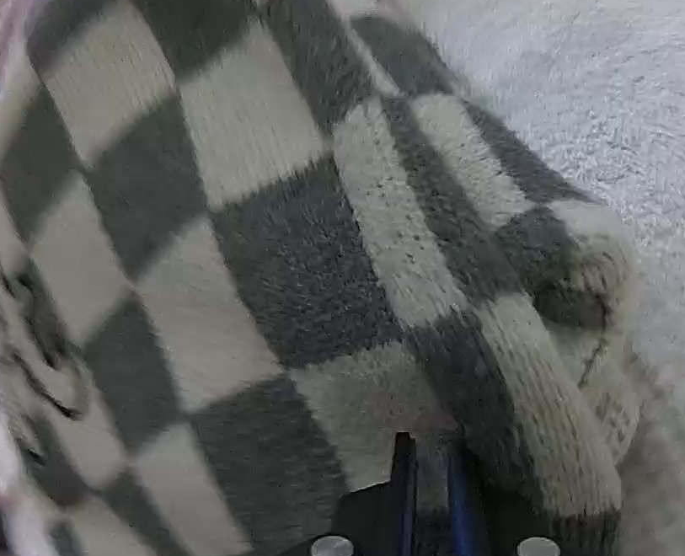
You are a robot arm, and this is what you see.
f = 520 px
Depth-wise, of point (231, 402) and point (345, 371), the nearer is point (345, 371).
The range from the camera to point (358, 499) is 9.1cm.
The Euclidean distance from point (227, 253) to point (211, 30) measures 6.3cm.
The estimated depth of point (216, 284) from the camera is 14.1cm.
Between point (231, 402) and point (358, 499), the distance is 6.6cm.
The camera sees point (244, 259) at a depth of 13.5cm.
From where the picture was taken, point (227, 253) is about 13.7cm away.
